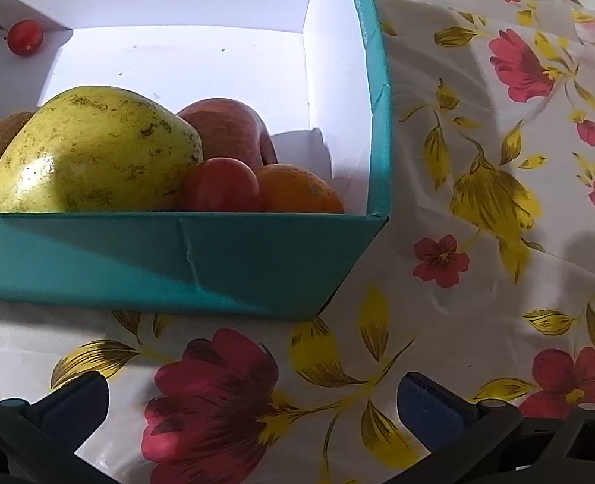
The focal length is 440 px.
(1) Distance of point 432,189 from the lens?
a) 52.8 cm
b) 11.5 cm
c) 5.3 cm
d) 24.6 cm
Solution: d) 24.6 cm
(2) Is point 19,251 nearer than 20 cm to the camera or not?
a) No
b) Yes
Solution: b) Yes
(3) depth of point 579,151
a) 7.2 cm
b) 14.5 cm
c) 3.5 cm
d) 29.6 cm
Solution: d) 29.6 cm
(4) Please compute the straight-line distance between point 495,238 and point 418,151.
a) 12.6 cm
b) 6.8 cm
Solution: b) 6.8 cm
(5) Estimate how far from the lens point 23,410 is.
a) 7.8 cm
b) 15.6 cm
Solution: a) 7.8 cm
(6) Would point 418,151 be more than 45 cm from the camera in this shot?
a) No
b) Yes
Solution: a) No
